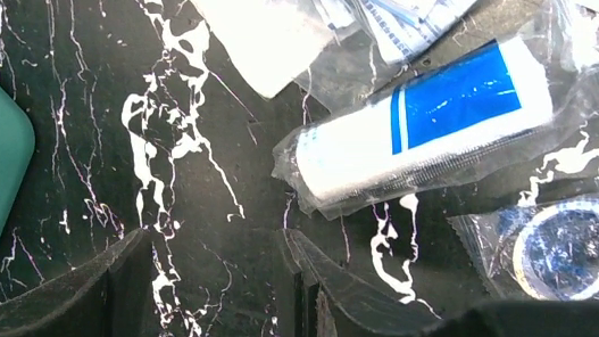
- What's the straight distance from the blue label at pixel (417, 131) over to the wrapped tape roll at pixel (554, 252)?
- 0.062m.
